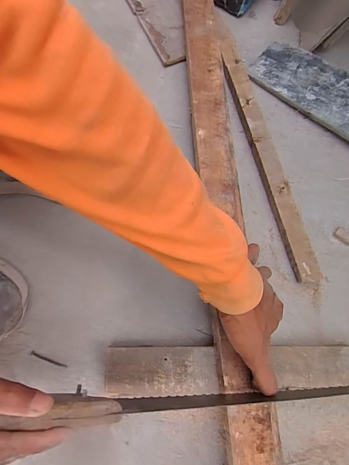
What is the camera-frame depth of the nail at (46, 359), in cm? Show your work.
Edges: (30, 352), (67, 368)
Real size across the view ≈ 5.2 cm
Size in the image = √((67 - 30)² + (368 - 352)²) = 40 px
Focal length ≈ 300 px
Depth = focal length × real size / size in the image = 300 × 5.2 / 40 = 39.0 cm
